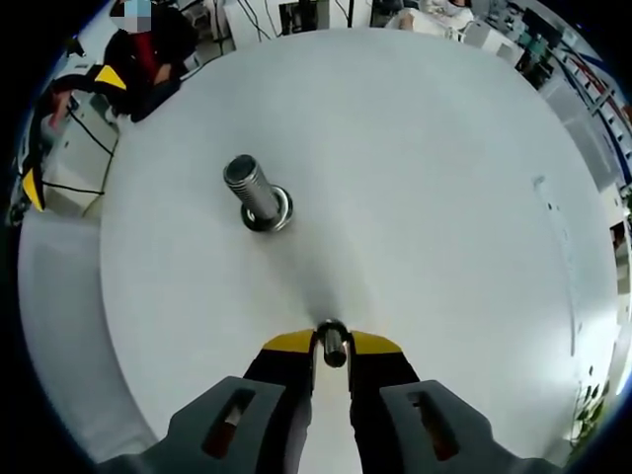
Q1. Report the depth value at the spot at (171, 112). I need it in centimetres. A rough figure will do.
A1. Roughly 21 cm

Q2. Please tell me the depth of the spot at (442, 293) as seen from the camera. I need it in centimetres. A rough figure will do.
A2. Roughly 14 cm

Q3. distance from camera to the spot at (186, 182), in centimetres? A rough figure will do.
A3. Roughly 17 cm

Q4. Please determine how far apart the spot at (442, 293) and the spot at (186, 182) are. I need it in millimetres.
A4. Roughly 249 mm

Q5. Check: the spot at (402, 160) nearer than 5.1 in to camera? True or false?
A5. False

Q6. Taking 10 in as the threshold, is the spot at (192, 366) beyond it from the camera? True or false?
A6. False

